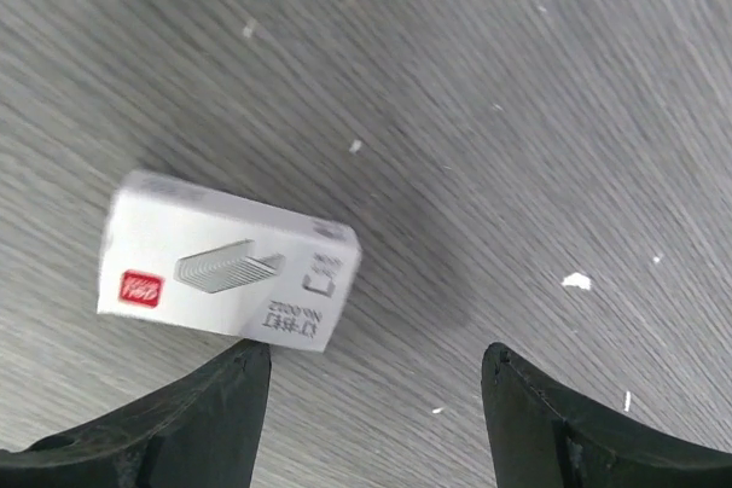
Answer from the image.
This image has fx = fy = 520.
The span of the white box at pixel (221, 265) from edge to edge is 3.3 centimetres.
